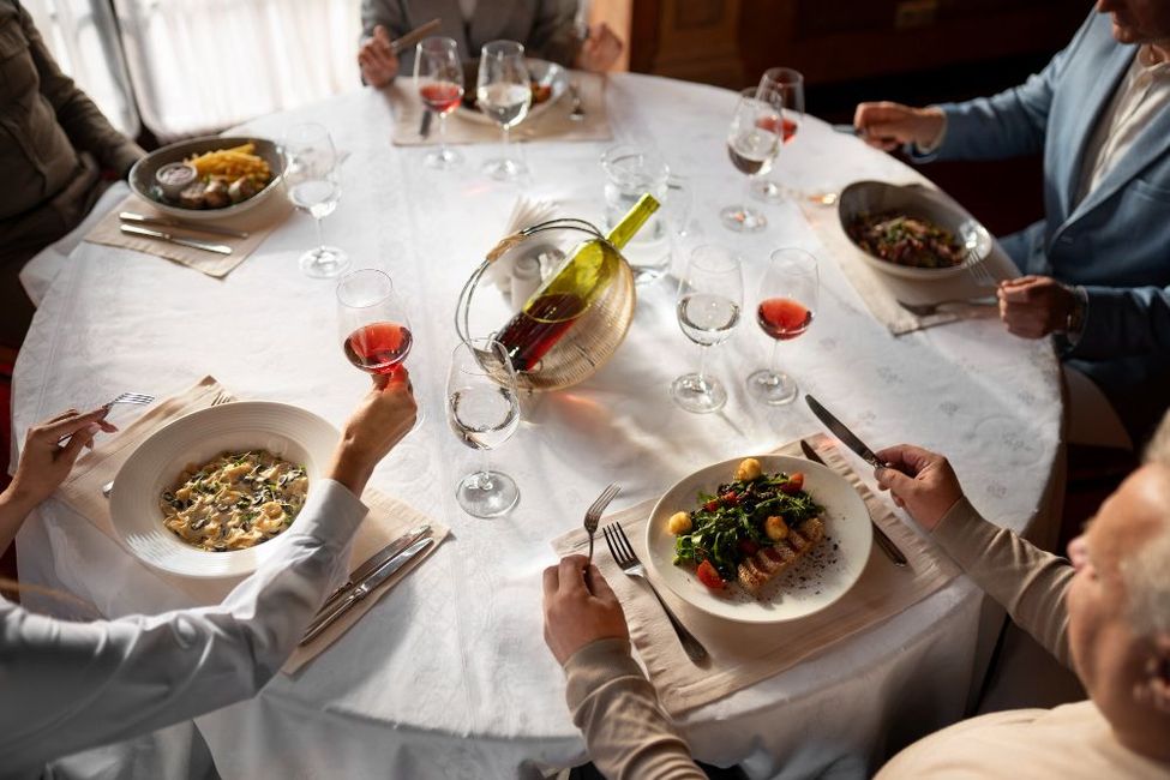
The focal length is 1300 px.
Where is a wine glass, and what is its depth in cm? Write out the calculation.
Pixel: (484, 421)
Edge pixels: (479, 339), (489, 516)
Span in the image = sqrt((489 - 479)^2 + (516 - 339)^2) = 177 px
True span ≈ 21.0 cm
Depth = focal length * true span / span in the image = 1300 * 21.0 / 177 = 154.2 cm
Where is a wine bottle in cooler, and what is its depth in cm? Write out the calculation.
Pixel: (570, 291)
Edge pixels: (510, 357), (653, 196)
Span in the image = sqrt((653 - 510)^2 + (357 - 196)^2) = 215 px
True span ≈ 27.7 cm
Depth = focal length * true span / span in the image = 1300 * 27.7 / 215 = 167.5 cm
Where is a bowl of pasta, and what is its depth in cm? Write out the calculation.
Pixel: (220, 487)
Edge pixels: (121, 540), (333, 427)
Span in the image = sqrt((333 - 121)^2 + (540 - 427)^2) = 240 px
True span ≈ 28.4 cm
Depth = focal length * true span / span in the image = 1300 * 28.4 / 240 = 153.8 cm
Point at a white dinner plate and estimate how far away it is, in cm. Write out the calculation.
Pixel: (795, 582)
Edge pixels: (648, 551), (871, 541)
Span in the image = sqrt((871 - 648)^2 + (551 - 541)^2) = 223 px
True span ≈ 25.5 cm
Depth = focal length * true span / span in the image = 1300 * 25.5 / 223 = 148.7 cm
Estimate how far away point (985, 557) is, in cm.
147.9
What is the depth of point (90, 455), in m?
1.60
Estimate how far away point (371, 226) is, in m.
2.00
